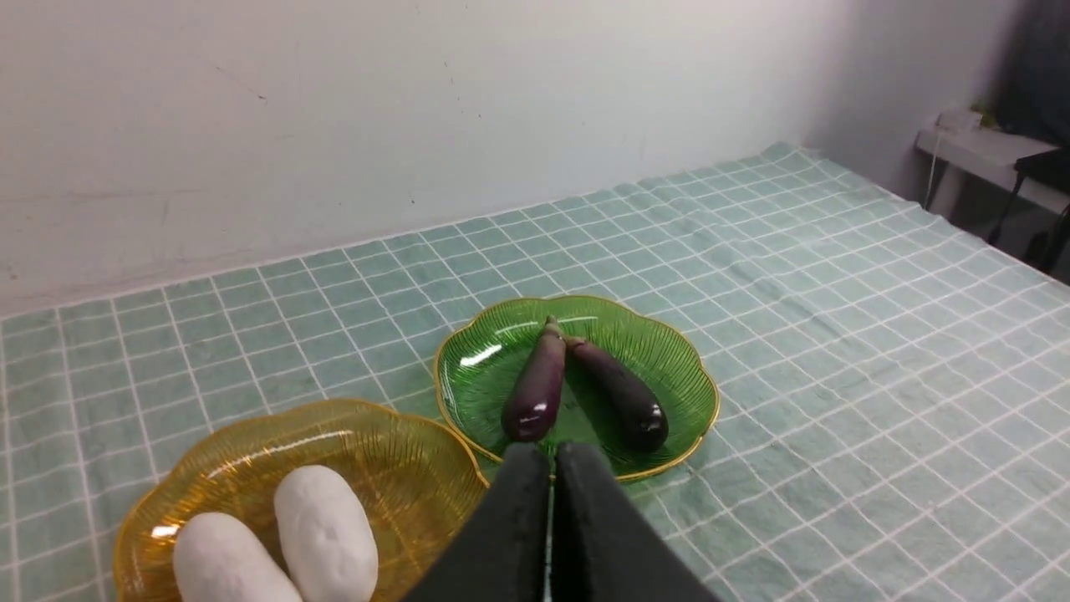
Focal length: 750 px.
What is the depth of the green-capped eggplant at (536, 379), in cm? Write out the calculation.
Physical span ≈ 3.9 cm
Endpoints: (521, 372), (561, 392)
Apparent span = √((561 - 521)² + (392 - 372)²) = 45 px
Depth = focal length · physical span / apparent span = 750 · 3.9 / 45 = 65.0 cm
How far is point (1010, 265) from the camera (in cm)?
94.9
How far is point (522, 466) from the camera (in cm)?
10.4
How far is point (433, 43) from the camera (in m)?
0.804
